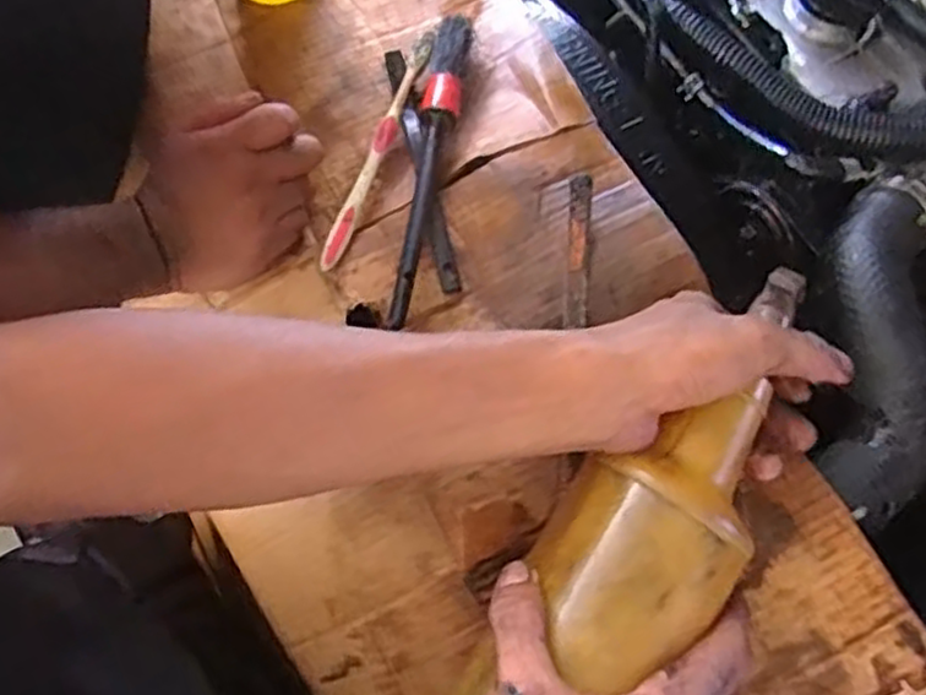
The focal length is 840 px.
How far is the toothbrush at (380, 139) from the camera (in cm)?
52.8
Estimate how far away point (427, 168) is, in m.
0.501
